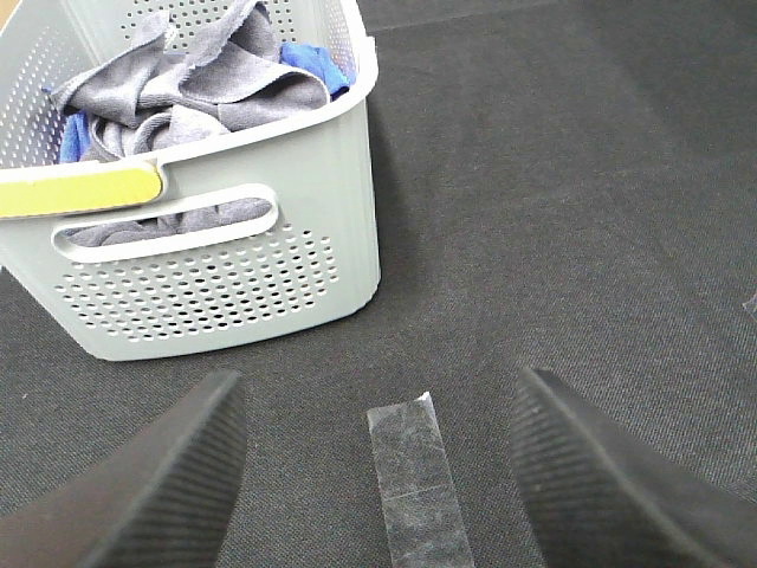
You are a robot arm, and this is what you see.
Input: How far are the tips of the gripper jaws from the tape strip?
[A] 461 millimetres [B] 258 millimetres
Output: B
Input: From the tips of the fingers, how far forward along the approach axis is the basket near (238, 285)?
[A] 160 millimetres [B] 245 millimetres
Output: B
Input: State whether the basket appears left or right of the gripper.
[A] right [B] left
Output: B
